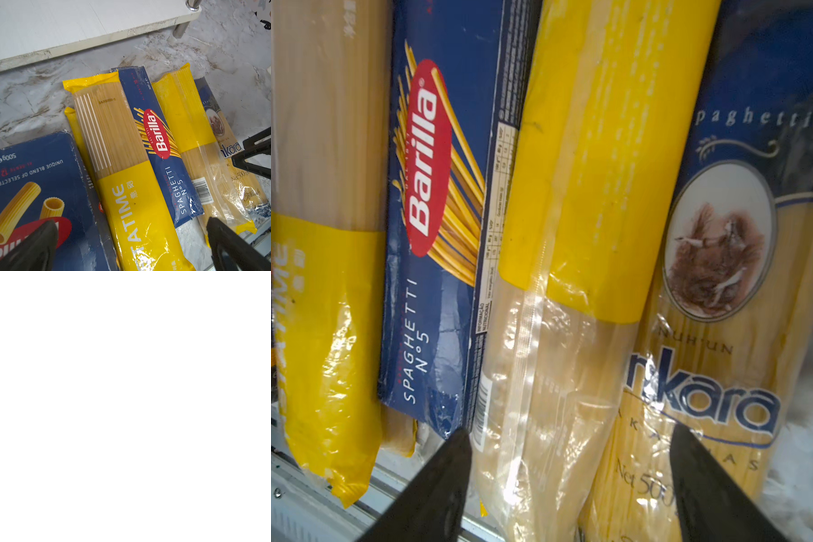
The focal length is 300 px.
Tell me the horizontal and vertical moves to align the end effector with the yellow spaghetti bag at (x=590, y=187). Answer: I'd say 0.006 metres right and 0.062 metres up.
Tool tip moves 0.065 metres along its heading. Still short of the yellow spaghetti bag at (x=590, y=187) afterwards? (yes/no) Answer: no
